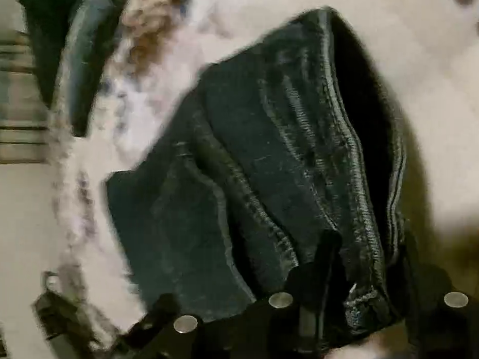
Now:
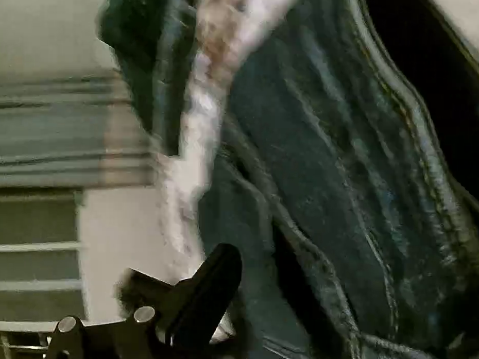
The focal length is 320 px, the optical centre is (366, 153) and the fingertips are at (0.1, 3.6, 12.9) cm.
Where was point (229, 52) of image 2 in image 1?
[166, 49]
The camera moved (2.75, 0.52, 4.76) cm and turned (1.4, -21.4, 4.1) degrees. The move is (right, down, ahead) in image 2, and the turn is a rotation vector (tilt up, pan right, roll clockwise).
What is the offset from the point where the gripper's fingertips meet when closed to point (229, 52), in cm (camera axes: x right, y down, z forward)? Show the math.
Same point in image 1: (166, 49)
Lens distortion: too large to triangulate
Depth ≈ 28.3 cm
Right of the camera ≈ -13.5 cm
Down from the camera ≈ -10.0 cm
From the fingertips = (right, down, depth) - fingertips = (-13.5, -10.0, 28.3) - (0.1, 3.6, 12.9) = (-13.6, -13.6, 15.4) cm
Between the fingers? no
